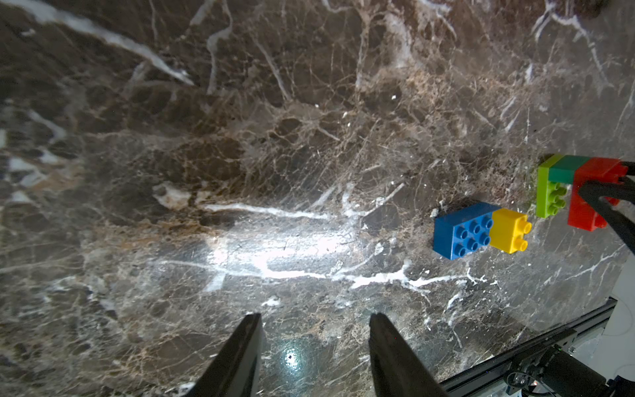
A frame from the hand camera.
Operator: Check the distance from my fingertips to the blue brick at (x=460, y=230). In centimetres, please. Leave out the unit.
Robot: 15.5
Operator: How far in front of the tool tip does the yellow brick at (x=509, y=230) sit along the gripper's axis, ignoring sideways offset? In centimetres, please. Leave out the unit.
Robot: 9.7
Operator: Find the left/right offset of the yellow brick at (x=509, y=230) relative to the tips of the gripper. In centimetres, please.
Robot: right 16.8
